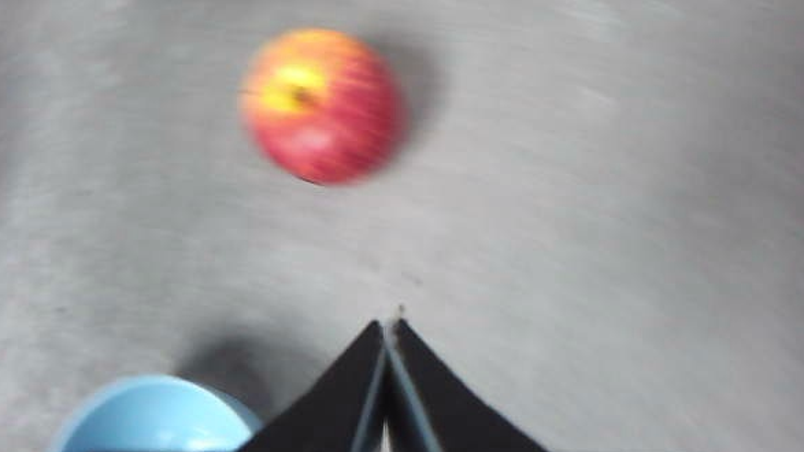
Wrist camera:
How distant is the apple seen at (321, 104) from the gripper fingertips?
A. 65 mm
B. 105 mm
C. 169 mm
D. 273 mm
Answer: C. 169 mm
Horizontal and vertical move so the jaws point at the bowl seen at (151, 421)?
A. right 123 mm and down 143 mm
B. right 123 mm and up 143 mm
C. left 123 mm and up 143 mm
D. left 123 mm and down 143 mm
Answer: D. left 123 mm and down 143 mm
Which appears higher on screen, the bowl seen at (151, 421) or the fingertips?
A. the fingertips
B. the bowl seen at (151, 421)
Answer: A. the fingertips
